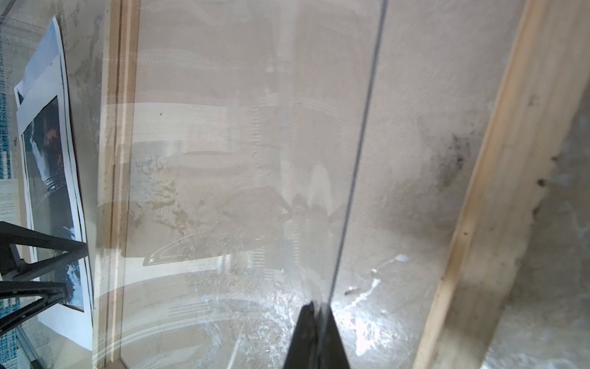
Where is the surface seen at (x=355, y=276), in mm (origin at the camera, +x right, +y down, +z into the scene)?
(33, 45, 132)

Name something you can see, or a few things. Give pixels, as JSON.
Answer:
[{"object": "clear sheet", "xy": [232, 153]}]

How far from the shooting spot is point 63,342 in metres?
0.480

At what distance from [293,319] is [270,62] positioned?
0.493 feet

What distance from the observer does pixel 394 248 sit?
119mm

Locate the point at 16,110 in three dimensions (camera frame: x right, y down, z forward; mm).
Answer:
(-571, -145, 565)

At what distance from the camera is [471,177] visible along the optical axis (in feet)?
0.320

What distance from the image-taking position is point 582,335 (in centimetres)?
8.1

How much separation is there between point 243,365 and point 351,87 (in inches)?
7.68

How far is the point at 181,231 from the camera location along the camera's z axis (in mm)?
228

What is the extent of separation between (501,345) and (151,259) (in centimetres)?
28.1

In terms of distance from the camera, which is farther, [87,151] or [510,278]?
[87,151]

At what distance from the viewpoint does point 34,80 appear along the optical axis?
46.2 centimetres

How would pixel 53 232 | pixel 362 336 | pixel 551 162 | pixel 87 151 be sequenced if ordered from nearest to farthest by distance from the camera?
pixel 551 162
pixel 362 336
pixel 87 151
pixel 53 232

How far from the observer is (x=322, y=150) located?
139 mm

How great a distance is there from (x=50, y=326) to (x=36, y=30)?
49.3cm

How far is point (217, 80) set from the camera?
18.7 centimetres

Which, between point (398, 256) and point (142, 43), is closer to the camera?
point (398, 256)
